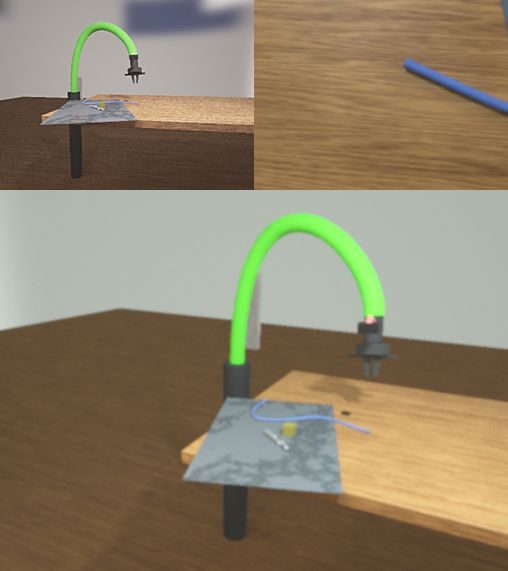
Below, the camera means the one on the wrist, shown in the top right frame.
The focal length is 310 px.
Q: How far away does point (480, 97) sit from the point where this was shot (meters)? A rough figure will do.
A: 0.20 m
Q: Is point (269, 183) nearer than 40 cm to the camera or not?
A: yes
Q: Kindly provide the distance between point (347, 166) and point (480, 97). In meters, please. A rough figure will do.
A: 0.11 m
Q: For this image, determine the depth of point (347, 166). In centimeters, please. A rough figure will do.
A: 23 cm
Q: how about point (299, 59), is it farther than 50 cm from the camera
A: no
